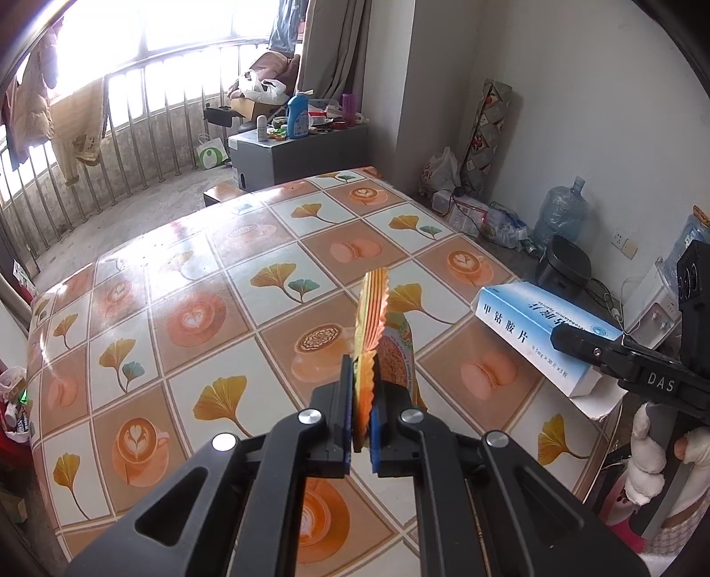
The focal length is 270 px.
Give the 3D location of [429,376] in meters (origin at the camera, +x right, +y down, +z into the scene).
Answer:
(0.061, 0.064, 0.212)

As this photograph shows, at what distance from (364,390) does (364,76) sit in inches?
59.85

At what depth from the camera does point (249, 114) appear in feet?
3.912

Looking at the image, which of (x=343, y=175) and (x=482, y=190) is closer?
(x=343, y=175)

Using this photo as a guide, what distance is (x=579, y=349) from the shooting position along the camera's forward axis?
12.9 centimetres

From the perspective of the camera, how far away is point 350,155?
115.2cm

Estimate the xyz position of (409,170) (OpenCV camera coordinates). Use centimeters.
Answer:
(29.4, -69.1, 133.8)

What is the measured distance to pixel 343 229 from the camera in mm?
346

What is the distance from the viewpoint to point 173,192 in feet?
4.729

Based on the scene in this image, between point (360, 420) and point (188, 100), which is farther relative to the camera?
point (188, 100)

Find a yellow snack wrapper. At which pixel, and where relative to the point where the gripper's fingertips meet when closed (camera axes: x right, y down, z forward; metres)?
(373, 320), offset (0.007, -0.027, -0.027)

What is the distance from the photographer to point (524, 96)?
96.3cm

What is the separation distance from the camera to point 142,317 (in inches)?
8.98

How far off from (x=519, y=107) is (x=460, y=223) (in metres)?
0.827

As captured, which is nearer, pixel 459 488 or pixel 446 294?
pixel 459 488

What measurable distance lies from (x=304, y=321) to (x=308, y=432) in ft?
0.594

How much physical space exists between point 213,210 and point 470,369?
0.409 m

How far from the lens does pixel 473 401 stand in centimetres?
19.7
